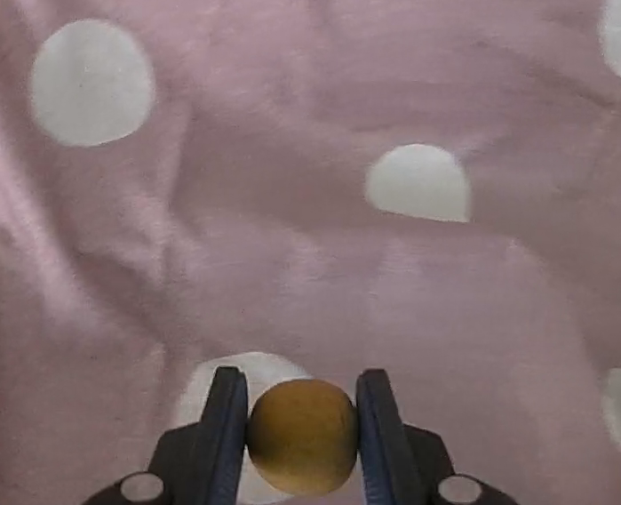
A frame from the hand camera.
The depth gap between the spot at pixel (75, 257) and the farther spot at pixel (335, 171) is 3.5 inches.
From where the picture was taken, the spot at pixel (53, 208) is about 8.7 inches away.
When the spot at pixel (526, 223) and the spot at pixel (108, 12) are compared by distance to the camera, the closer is the spot at pixel (108, 12).
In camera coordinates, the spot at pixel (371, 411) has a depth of 4.1 inches.
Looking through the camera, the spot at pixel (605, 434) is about 8.1 inches away.
